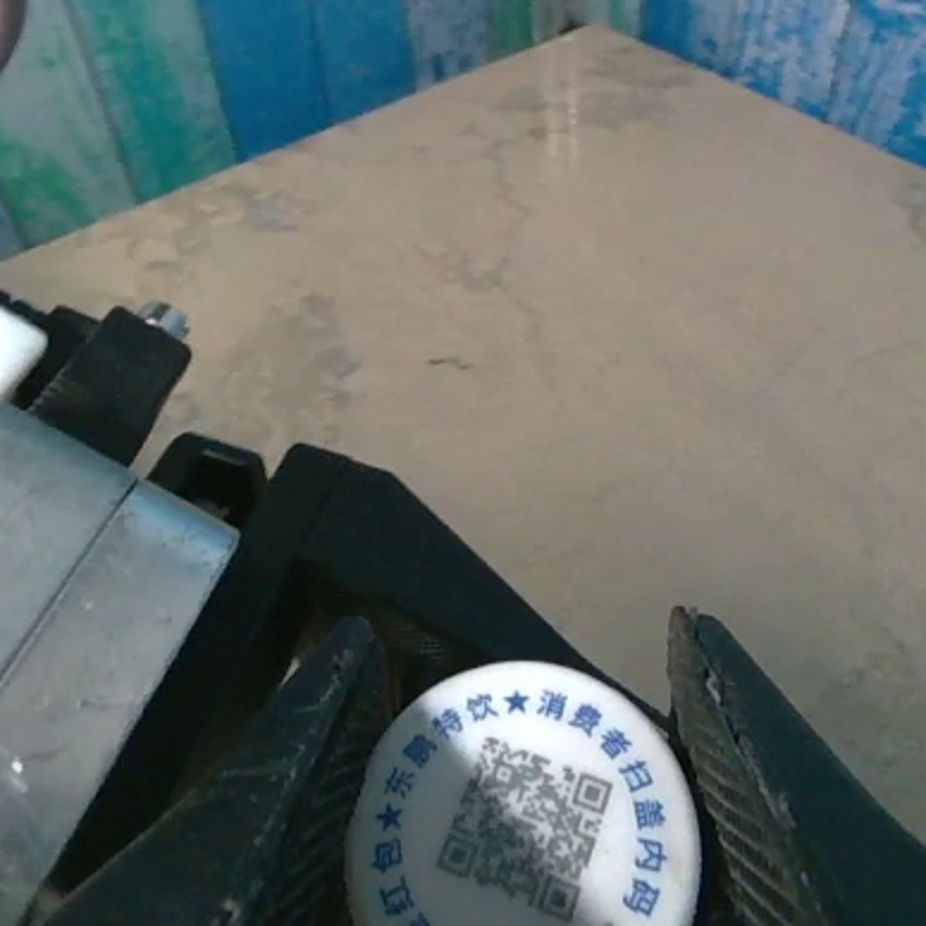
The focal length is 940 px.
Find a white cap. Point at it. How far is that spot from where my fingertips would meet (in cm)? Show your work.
Where the fingertips would meet: at (530, 666), depth ≈ 9.6 cm
White cap: at (521, 836), depth ≈ 7.4 cm
Ahead = object depth - fingertip depth = 7.4 - 9.6 = -2.2 cm
Right of the fingertips ≈ -0.1 cm
Down from the fingertips ≈ 0.7 cm
Distance = √(ahead² + right² + down²) = √((-2.2)² + (-0.1)² + 0.7²) = 2.3 cm
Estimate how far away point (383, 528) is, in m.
0.134
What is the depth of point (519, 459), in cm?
43.3
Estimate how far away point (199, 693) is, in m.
0.115
